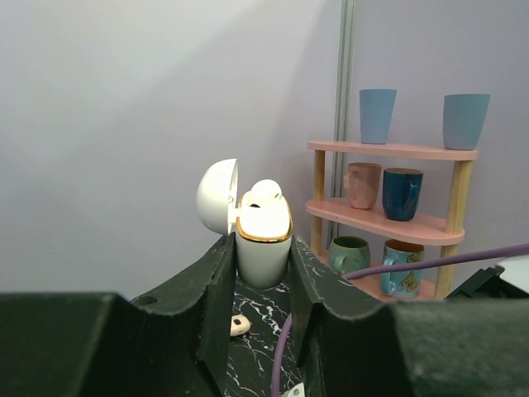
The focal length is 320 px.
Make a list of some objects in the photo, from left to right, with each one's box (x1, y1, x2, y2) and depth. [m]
pink wooden shelf: [306, 198, 465, 246], 0.673 m
pink wooden shelf: [308, 141, 478, 160], 0.616 m
green mug: [329, 237, 370, 275], 0.777 m
pink mug: [344, 163, 381, 209], 0.795 m
light blue cup: [360, 88, 397, 144], 0.765 m
light blue cup: [381, 240, 424, 299], 0.698 m
dark blue mug: [382, 168, 423, 221], 0.691 m
light blue cup: [443, 94, 490, 150], 0.616 m

